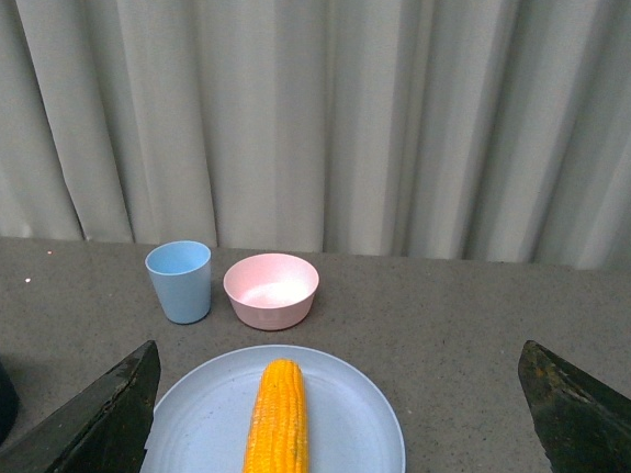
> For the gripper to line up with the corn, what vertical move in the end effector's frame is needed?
9.1 in down
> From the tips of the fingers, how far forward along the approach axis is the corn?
approximately 5.9 in
